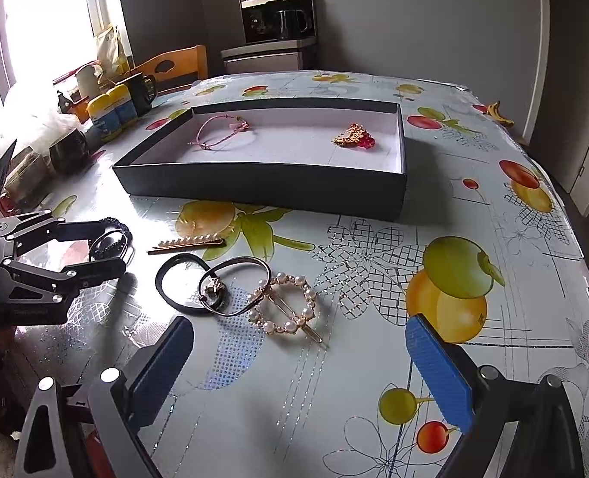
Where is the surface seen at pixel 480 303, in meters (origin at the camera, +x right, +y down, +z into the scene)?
(0.116, 0.039, 0.132)

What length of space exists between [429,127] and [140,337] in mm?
393

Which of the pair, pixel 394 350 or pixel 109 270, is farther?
pixel 109 270

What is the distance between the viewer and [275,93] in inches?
18.64

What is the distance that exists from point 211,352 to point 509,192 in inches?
11.69

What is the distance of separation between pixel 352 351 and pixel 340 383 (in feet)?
0.061

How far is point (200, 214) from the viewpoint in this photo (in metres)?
0.221

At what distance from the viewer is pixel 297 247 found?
0.595 feet

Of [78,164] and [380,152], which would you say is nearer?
[380,152]

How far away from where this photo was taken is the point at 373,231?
0.184 metres

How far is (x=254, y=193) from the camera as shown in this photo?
21.0 cm

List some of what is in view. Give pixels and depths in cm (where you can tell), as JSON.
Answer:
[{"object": "box", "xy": [265, 183], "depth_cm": 19.9}, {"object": "round pearl clip", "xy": [287, 306], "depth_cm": 14.8}, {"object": "wooden chair", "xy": [171, 65], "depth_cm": 74.4}, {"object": "fruit-print tablecloth", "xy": [451, 273], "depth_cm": 15.1}, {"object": "coffee machine", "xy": [276, 15]}]

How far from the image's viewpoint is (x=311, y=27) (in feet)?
3.504

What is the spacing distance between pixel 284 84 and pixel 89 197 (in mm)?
458

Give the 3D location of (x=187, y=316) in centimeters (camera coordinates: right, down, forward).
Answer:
(-6.7, 4.8, 15.1)

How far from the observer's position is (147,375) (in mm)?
68

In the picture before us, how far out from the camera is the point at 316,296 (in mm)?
153

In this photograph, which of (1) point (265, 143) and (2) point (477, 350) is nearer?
(2) point (477, 350)
